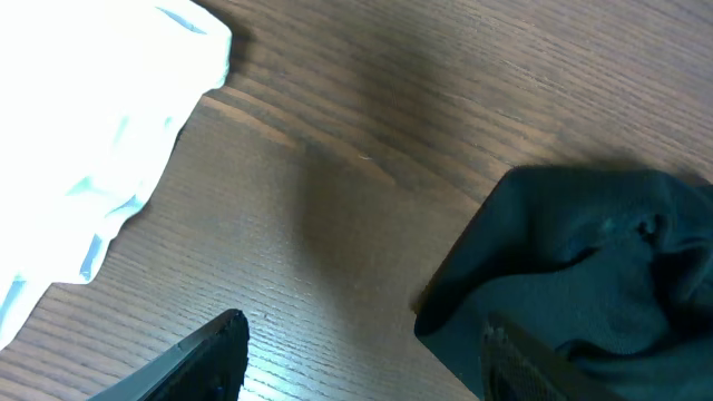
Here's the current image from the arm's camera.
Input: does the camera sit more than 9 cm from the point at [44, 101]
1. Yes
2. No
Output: 1. Yes
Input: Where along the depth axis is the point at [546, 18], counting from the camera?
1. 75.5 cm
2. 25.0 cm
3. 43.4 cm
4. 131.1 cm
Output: 2. 25.0 cm
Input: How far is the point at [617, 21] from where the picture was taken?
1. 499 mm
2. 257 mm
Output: 2. 257 mm
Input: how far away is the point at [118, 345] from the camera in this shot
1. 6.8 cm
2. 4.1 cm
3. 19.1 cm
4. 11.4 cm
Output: 3. 19.1 cm
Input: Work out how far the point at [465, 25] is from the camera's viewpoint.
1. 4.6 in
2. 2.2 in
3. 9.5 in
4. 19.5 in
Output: 3. 9.5 in
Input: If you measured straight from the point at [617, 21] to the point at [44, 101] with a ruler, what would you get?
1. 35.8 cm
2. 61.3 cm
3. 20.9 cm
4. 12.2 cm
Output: 1. 35.8 cm
